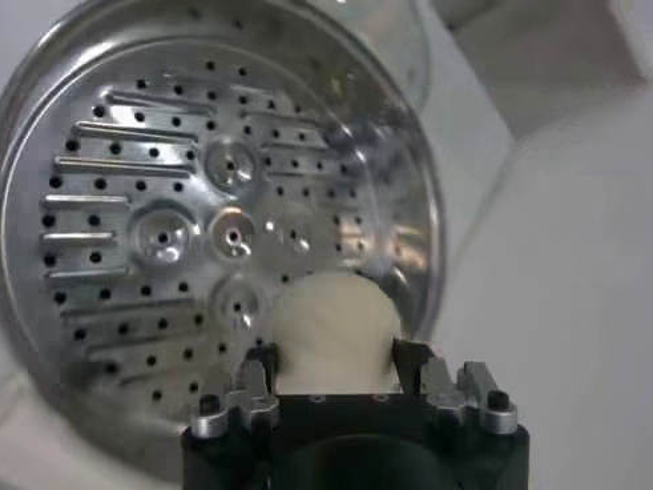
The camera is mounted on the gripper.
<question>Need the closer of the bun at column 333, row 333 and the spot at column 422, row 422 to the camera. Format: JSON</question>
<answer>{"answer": "spot at column 422, row 422"}</answer>
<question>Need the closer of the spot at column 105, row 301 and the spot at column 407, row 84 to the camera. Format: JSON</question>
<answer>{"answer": "spot at column 105, row 301"}</answer>
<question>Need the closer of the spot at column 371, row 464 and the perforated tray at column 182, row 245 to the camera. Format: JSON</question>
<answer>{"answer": "spot at column 371, row 464"}</answer>
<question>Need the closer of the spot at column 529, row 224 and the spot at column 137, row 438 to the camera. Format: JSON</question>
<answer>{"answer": "spot at column 137, row 438"}</answer>
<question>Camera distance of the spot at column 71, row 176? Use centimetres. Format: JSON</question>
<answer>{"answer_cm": 26.4}</answer>
